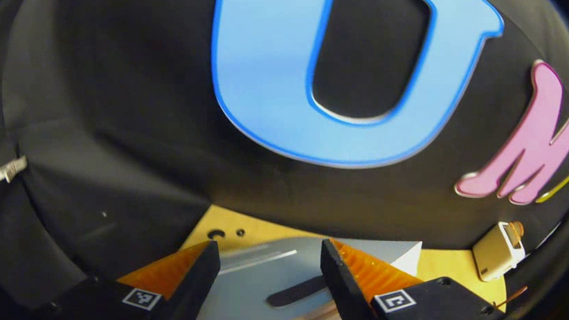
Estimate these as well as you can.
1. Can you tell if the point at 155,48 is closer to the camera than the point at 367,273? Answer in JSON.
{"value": false}
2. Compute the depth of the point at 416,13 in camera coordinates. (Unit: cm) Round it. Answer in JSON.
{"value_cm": 15}
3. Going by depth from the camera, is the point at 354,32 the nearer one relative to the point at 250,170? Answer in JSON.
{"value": true}
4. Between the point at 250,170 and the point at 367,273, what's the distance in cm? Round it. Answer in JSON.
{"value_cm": 27}
